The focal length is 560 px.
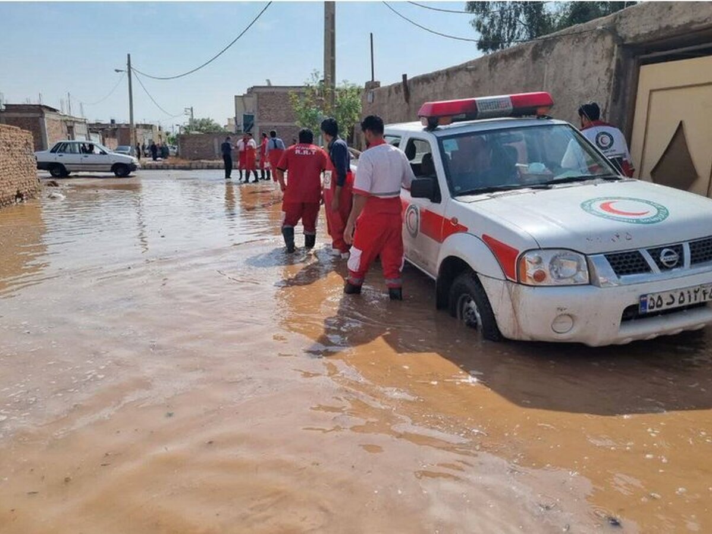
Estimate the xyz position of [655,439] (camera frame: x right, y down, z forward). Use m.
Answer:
(1.48, 0.85, 2.77)

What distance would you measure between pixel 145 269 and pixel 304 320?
2.81 meters

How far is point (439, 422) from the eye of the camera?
299cm

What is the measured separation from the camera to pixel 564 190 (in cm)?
417

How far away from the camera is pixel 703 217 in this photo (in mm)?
3563

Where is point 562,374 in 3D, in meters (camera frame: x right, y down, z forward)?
(1.30, 0.67, 3.52)

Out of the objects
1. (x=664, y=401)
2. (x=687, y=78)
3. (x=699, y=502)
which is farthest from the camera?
(x=687, y=78)

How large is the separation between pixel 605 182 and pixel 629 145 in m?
3.51

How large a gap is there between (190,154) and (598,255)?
47.0m

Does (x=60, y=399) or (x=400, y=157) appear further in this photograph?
(x=400, y=157)

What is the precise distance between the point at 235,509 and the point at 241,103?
5763 centimetres

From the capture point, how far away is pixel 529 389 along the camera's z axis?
3.35 m

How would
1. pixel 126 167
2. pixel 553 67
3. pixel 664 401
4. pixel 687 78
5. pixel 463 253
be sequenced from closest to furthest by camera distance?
pixel 664 401 < pixel 463 253 < pixel 687 78 < pixel 553 67 < pixel 126 167

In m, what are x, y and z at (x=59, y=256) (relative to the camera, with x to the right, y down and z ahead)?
(-3.94, -0.14, 7.46)

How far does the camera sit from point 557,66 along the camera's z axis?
829 cm

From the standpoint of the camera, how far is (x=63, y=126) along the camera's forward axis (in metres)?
40.4

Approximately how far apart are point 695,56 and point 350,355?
5905mm

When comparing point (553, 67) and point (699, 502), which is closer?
point (699, 502)

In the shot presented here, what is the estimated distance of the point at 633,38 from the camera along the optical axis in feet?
22.3

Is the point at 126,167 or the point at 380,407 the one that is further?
the point at 126,167

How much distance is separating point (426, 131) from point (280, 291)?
83.6 inches

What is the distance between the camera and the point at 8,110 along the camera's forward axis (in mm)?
35324

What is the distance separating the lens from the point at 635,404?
3.13m
